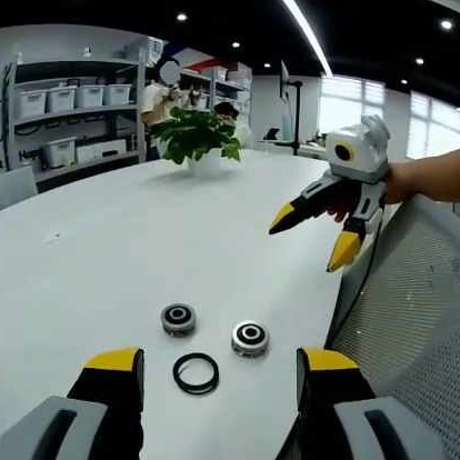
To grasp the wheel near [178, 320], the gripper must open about 4.0 cm.
